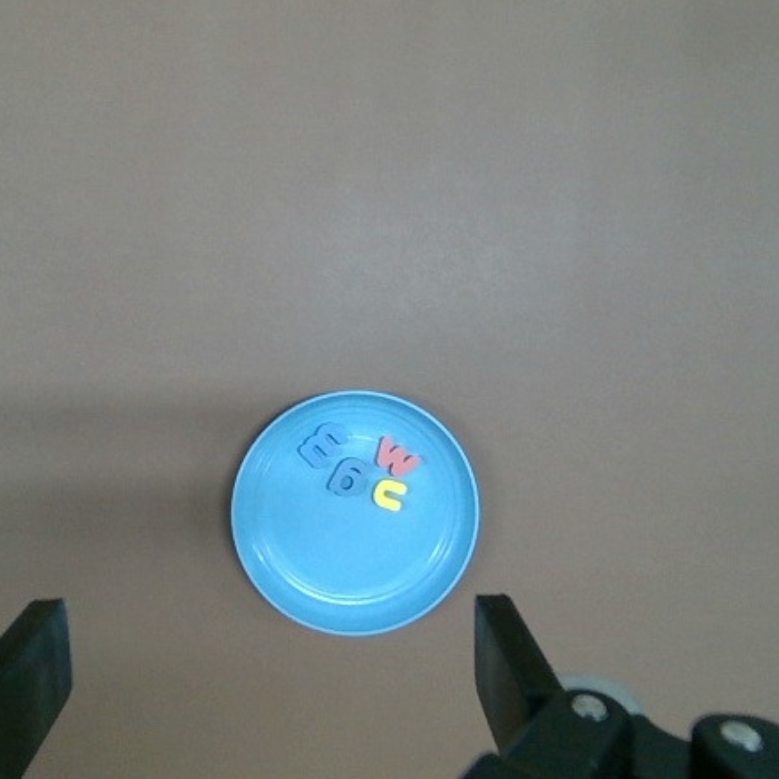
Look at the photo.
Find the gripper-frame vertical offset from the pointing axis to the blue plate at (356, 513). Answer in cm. down: 12 cm
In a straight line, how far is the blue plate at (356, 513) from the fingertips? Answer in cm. ~41 cm
